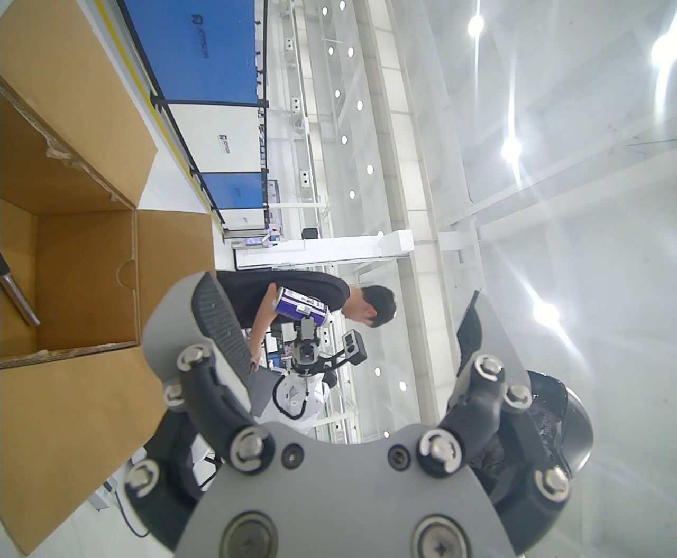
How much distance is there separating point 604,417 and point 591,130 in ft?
12.536

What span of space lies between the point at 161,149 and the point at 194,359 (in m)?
3.382

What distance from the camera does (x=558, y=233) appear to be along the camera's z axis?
11.571ft

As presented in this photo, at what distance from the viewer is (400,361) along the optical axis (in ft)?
20.188

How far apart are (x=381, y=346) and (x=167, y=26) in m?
6.742

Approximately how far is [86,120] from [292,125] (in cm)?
747.7

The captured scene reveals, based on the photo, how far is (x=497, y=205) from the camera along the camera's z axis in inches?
171.92

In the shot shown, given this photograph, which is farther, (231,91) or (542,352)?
(542,352)

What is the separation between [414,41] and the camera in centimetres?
524.3

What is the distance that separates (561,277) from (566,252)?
356 millimetres

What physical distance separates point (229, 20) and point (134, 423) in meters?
2.693

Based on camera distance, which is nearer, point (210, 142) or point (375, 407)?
point (210, 142)

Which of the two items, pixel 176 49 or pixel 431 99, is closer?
pixel 176 49

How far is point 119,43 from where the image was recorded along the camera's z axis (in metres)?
1.691

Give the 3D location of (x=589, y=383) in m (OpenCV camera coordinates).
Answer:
(3.379, 1.461, 3.276)

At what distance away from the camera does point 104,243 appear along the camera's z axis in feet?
1.293

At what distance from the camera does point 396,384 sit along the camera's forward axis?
637.2 cm

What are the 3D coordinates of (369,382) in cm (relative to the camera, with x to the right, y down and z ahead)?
(68.3, 291.2, 707.1)

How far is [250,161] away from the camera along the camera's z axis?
137.45 inches

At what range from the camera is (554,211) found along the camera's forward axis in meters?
3.534

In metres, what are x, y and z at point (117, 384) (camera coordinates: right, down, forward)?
(-0.267, 0.124, 0.280)

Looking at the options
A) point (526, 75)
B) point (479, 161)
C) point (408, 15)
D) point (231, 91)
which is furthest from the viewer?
point (408, 15)

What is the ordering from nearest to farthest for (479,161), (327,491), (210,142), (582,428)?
(327,491) < (582,428) < (210,142) < (479,161)
